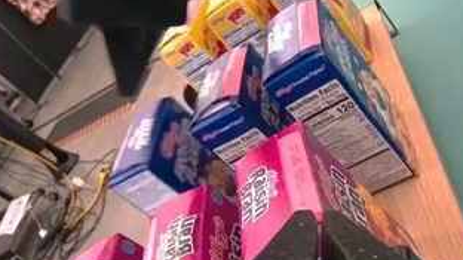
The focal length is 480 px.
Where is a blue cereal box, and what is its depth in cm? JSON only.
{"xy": [321, 82], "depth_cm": 27.7}
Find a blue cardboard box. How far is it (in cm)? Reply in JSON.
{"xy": [238, 119], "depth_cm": 29.4}
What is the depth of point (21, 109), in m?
5.171
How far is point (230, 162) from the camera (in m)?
0.321
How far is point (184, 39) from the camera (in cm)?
43.9
